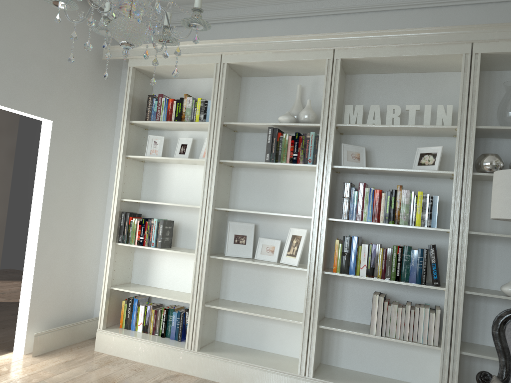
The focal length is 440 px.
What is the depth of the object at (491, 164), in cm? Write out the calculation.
Opposite edges: (474, 163), (503, 163)
Real span ≈ 20.3 cm
Apparent span = 503 - 474 = 29 px
Distance from the camera = focal length × real span / apparent span = 440 × 20.3 / 29 = 308.0 cm
